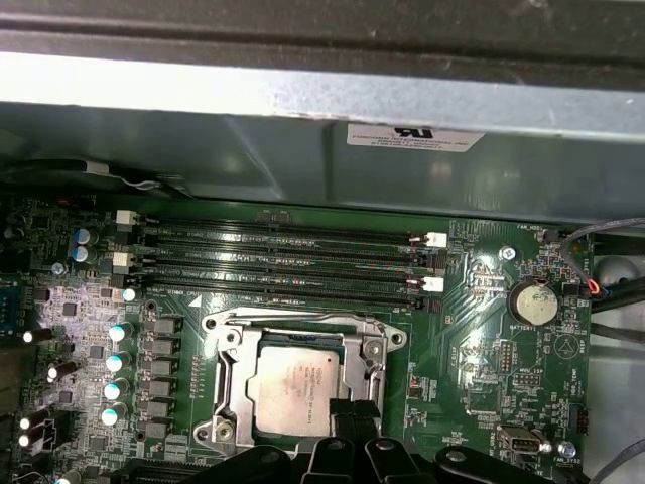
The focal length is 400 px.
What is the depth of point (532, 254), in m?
0.200
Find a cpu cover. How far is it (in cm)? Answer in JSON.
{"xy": [231, 348], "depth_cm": 19.7}
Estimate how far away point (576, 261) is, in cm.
19.8
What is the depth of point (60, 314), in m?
0.205
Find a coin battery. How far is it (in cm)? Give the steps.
Pixel: (531, 304)
Opposite edges: (507, 303), (557, 303)
Span in the image = 557 - 507 = 50 px
Physical span ≈ 2.3 cm
Distance from the camera = focal length · physical span / span in the image = 400 · 2.3 / 50 = 18.4 cm
